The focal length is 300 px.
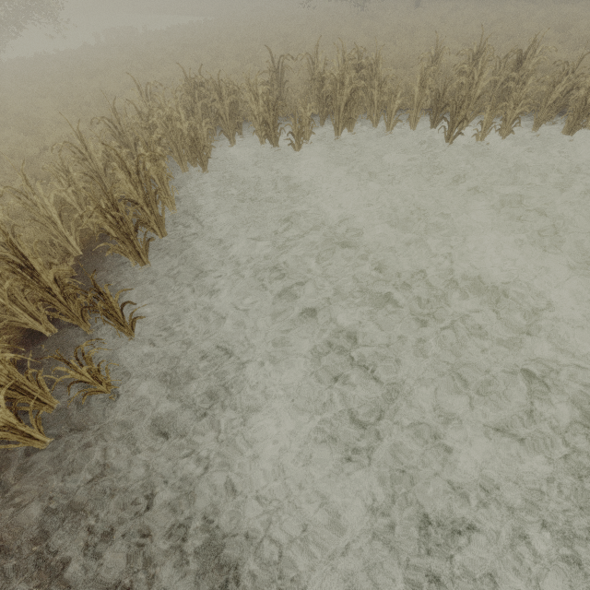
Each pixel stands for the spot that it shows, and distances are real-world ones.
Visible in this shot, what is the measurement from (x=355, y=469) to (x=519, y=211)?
6.48 metres

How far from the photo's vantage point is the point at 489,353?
14.4 feet

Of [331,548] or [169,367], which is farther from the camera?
[169,367]

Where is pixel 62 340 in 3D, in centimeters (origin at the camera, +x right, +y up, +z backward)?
(-385, -75, -488)

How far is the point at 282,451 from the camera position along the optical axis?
363cm

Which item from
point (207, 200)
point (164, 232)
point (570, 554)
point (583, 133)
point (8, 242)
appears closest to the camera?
point (570, 554)

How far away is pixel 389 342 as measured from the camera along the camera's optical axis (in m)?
4.58

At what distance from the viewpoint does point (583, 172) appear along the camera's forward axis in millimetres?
7082

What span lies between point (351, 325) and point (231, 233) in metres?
3.47

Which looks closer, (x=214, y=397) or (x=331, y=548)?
(x=331, y=548)

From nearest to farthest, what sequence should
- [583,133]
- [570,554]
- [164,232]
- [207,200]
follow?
[570,554] < [164,232] < [207,200] < [583,133]

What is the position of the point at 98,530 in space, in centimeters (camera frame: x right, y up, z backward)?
(-214, -256, -321)

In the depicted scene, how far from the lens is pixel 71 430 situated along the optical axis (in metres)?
3.91

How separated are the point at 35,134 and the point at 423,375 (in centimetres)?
1476

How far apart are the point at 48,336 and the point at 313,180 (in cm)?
667

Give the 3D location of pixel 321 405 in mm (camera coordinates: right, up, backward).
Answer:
(355, -1489, -3986)

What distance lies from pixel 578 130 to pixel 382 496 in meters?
10.2

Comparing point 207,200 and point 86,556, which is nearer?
point 86,556

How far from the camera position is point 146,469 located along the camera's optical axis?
357 centimetres

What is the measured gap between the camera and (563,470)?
3363mm

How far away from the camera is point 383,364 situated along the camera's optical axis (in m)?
4.34

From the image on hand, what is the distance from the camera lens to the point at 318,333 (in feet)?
15.5
